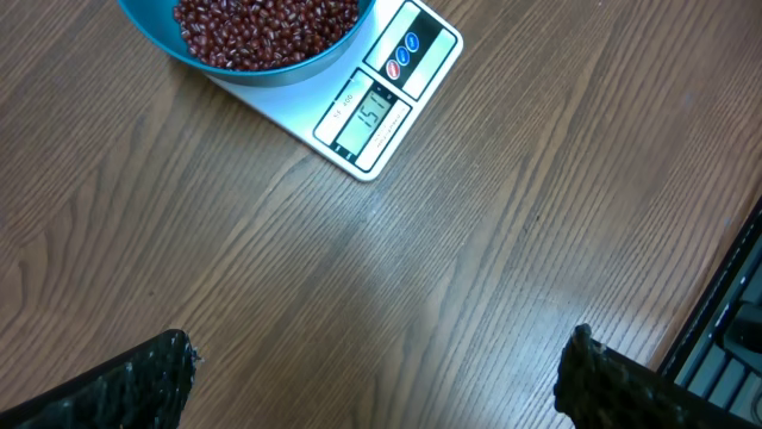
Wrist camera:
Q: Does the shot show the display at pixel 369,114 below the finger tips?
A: No.
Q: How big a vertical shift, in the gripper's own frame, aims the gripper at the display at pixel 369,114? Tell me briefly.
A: I'd say 0.007 m up.
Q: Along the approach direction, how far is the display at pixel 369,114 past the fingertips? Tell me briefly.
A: About 0.246 m.
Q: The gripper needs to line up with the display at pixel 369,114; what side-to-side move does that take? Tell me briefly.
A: That's 0.010 m to the left.
